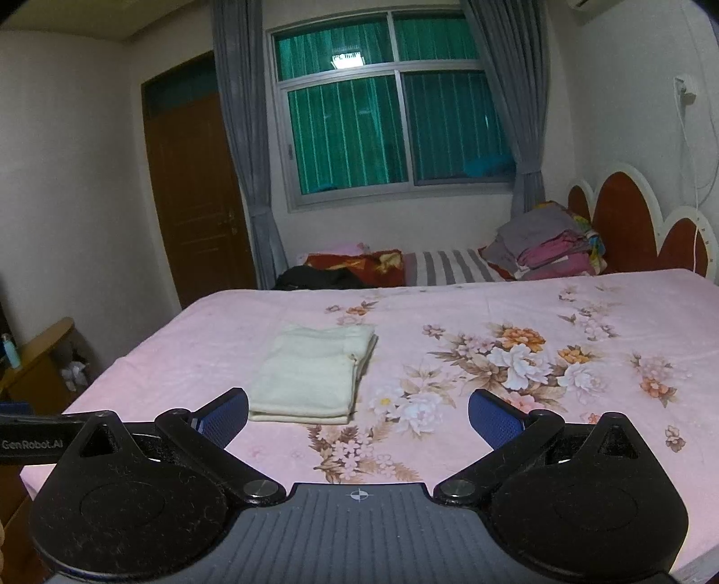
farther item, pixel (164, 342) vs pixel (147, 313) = pixel (147, 313)
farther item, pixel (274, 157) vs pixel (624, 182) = pixel (274, 157)
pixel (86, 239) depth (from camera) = 182 cm
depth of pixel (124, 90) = 191 cm
